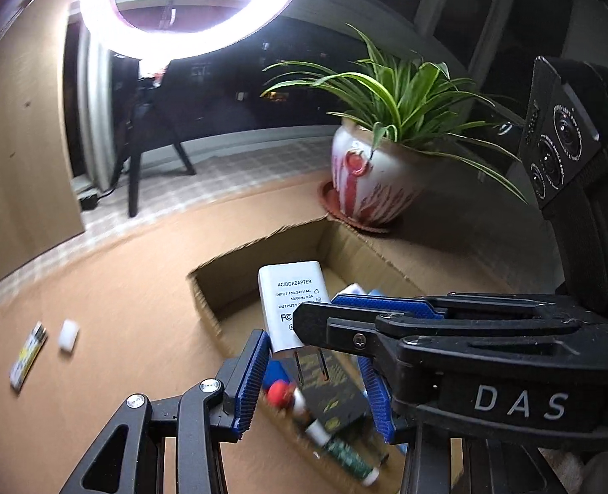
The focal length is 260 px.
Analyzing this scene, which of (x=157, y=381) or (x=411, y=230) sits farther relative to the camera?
(x=411, y=230)

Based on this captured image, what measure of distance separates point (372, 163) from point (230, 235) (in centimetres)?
20.1

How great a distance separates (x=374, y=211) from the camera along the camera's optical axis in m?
0.363

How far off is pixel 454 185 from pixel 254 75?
63.6 centimetres

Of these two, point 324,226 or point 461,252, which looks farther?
point 461,252

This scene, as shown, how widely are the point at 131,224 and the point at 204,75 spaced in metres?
0.324

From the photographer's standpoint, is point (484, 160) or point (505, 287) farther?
point (484, 160)

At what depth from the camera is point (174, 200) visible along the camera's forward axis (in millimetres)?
362

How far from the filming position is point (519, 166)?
1056 mm

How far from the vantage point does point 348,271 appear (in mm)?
289

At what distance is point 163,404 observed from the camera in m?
0.065

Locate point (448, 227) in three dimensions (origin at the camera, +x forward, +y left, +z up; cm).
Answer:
(47.6, -29.7, 4.5)

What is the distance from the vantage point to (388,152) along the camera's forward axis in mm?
291

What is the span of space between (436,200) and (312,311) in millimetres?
564

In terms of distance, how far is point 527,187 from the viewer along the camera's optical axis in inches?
41.12

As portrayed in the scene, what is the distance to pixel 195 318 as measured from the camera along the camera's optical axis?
9.15 inches

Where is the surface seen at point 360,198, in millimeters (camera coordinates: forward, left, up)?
(353, -78, 68)

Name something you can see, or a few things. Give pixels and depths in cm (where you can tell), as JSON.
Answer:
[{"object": "small white block", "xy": [67, 335]}, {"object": "black carton", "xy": [332, 391], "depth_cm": 18.1}, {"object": "potted plant", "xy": [376, 177], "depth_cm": 31.3}, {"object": "patterned stick", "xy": [28, 359]}, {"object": "tan worktop", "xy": [102, 300], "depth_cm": 21.5}]
